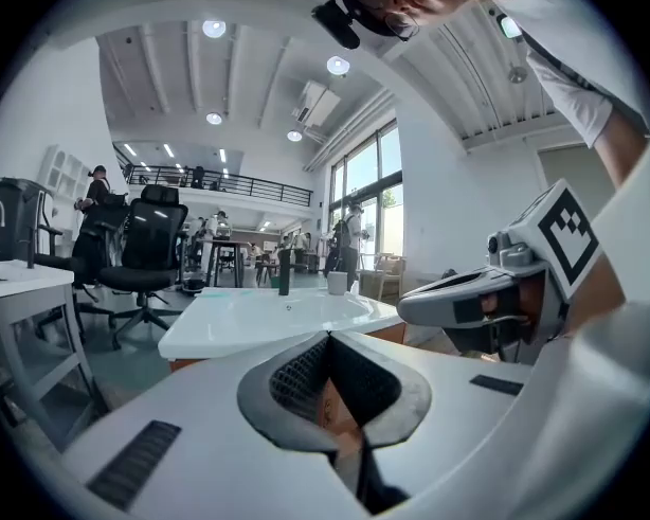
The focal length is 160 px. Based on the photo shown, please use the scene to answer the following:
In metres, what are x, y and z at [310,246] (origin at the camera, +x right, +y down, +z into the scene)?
(-0.618, -0.595, 6.861)

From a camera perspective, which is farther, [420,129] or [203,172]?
[203,172]

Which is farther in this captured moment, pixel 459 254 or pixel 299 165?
pixel 299 165

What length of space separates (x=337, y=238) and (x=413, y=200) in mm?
1855

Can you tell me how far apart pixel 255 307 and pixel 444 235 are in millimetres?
3015

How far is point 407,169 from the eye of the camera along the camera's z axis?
2962 millimetres

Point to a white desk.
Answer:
(21, 287)

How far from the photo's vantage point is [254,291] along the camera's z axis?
612mm

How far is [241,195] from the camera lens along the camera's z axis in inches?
219.74

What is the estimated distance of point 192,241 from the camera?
3822 millimetres

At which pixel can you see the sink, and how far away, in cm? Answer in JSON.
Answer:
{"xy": [265, 312], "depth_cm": 41.7}

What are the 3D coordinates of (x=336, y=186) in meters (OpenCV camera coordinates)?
(0.446, -2.958, 6.096)

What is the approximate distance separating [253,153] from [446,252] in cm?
763.6

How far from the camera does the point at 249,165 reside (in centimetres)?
579.6

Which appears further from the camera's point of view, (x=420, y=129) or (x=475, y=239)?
(x=420, y=129)

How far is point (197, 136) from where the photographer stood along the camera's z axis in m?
4.487

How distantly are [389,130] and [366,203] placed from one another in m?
2.340

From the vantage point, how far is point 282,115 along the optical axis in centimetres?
497.4

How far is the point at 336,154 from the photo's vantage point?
5.420m
